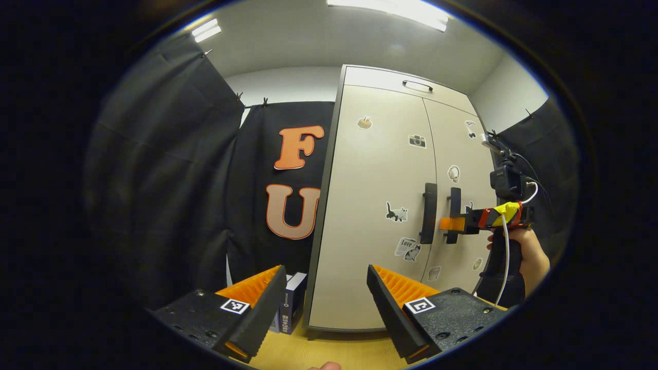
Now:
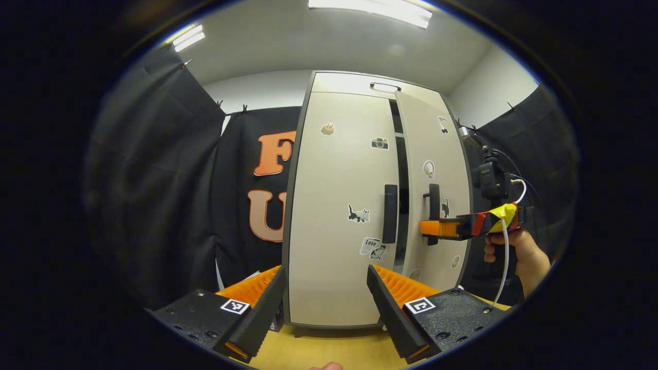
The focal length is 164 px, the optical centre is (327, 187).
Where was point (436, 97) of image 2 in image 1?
[464, 100]
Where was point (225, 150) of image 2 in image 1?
[244, 142]
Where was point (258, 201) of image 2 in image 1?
[277, 195]
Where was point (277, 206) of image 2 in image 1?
[297, 202]
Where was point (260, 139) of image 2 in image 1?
[281, 132]
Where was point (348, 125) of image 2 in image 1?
[385, 120]
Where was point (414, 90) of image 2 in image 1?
[444, 91]
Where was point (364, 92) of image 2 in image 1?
[397, 89]
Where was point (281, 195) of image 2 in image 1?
[302, 190]
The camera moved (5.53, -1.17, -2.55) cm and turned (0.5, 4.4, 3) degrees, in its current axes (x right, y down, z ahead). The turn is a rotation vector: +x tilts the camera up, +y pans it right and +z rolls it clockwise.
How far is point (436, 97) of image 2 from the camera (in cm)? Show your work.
Match in image 1: (464, 100)
Lens distortion: too large to triangulate
Depth by eye ≈ 46.4 cm
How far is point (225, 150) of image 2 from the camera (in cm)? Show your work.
Match in image 1: (244, 142)
Lens distortion: too large to triangulate
Depth by eye ≈ 94.8 cm
